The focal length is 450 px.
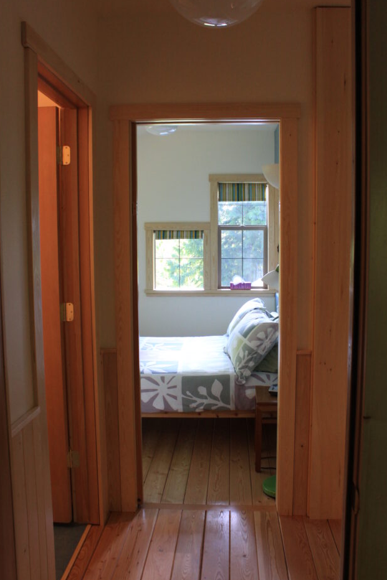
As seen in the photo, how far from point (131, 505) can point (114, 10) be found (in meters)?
2.78

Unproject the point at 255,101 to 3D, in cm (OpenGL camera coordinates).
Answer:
(34, 103, -246)

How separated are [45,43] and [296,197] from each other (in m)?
1.42

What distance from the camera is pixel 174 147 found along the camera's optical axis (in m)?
5.74

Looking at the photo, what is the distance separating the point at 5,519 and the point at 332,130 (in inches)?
89.6

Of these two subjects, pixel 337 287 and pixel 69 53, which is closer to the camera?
pixel 69 53

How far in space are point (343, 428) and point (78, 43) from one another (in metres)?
2.47

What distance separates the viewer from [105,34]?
2482 mm

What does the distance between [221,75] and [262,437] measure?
267cm

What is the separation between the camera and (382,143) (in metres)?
0.78

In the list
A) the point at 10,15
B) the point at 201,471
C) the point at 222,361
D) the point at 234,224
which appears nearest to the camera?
the point at 10,15

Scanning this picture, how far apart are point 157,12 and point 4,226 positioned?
1667 mm

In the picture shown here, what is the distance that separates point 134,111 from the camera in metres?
2.48

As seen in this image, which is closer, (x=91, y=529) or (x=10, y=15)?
(x=10, y=15)

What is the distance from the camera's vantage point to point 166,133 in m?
4.18

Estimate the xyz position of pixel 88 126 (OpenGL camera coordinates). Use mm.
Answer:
(-550, 860, -2379)

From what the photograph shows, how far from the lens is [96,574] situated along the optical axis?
217cm

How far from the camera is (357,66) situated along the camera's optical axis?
0.81 meters

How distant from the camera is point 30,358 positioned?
5.49 feet

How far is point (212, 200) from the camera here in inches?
226

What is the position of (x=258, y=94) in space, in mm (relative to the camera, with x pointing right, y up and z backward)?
(359, 1071, -2464)

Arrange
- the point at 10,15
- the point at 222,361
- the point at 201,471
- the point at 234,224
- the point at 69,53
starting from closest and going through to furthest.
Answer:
the point at 10,15, the point at 69,53, the point at 201,471, the point at 222,361, the point at 234,224

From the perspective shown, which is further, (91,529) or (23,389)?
(91,529)
